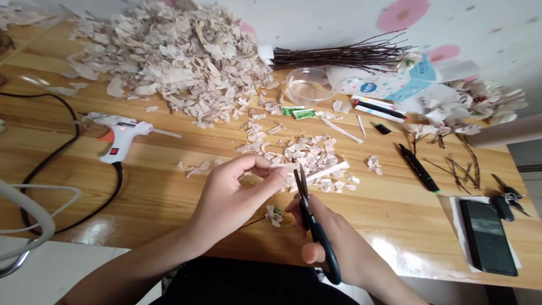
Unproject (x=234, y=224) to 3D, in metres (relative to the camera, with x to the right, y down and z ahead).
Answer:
(-0.032, 0.081, 0.150)

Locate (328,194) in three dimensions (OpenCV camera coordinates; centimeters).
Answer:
(10.8, 10.7, 33.4)

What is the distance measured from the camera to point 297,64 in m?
0.393

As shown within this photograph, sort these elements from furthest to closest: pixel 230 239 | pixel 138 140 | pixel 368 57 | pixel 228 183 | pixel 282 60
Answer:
pixel 282 60, pixel 368 57, pixel 138 140, pixel 230 239, pixel 228 183

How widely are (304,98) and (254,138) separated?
0.169 metres

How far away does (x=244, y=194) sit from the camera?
0.494ft

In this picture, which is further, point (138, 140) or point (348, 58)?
point (348, 58)

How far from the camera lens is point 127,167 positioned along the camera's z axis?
0.298 metres

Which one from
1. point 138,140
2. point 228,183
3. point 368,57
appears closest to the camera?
point 228,183

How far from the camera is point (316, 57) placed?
369 mm

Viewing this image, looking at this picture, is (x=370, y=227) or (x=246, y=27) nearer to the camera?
(x=370, y=227)

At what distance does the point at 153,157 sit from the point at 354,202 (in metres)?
0.397

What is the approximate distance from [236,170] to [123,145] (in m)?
0.257

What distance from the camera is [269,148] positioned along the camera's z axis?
34.5cm

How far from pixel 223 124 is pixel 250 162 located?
0.698ft

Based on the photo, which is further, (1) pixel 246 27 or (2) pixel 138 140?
(1) pixel 246 27

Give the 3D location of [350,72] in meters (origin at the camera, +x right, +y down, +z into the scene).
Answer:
(0.175, -0.234, 0.361)

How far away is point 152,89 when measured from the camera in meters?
0.322

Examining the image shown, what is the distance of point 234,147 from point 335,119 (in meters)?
0.252

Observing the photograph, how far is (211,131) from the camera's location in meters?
0.337

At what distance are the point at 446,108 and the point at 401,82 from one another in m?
0.177

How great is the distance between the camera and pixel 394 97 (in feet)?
1.380

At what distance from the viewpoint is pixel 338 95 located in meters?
0.424
